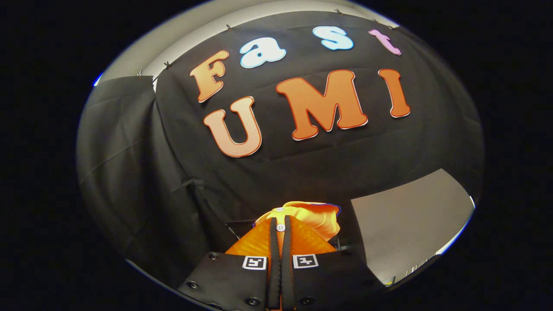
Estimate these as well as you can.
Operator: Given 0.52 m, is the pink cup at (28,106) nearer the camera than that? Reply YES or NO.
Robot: I can't see the pink cup here.
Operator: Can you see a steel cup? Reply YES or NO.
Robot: NO
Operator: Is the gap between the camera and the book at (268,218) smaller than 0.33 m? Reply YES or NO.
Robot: The camera can't see the book from here.
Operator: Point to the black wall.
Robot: (302,172)
